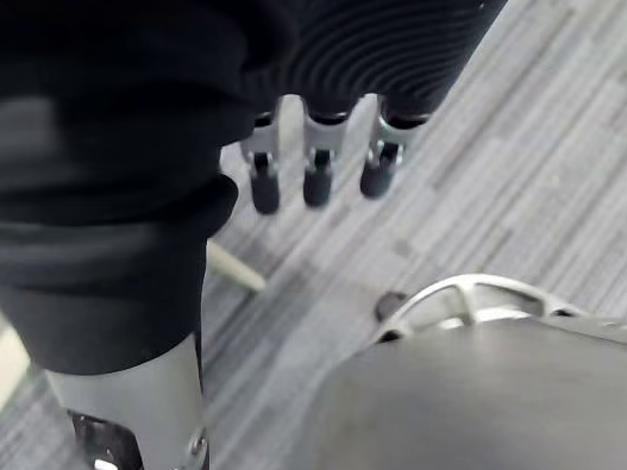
| distance from camera to the grey floor near (569, 164) | 58 centimeters |
| distance from camera to pixel (176, 447) | 9 centimeters |
| distance from camera to pixel (557, 364) | 16 centimeters |
| distance from camera to pixel (99, 250) | 5 centimeters |
| distance from camera to pixel (277, 249) | 64 centimeters |
| distance from camera to pixel (225, 438) | 56 centimeters |
